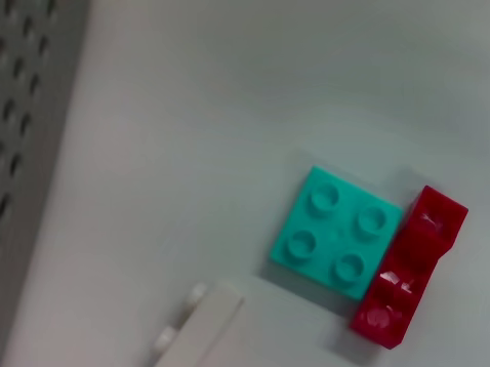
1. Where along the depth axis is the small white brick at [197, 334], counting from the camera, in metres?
0.177 m.
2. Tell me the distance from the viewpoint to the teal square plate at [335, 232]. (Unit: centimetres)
18.7 cm.
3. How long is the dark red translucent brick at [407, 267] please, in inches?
2.0 in.
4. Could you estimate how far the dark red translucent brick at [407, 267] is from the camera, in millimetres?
190 mm.
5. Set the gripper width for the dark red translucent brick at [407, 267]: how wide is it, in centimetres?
1.5 cm.
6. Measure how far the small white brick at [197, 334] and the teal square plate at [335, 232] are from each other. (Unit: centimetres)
5.0 cm.
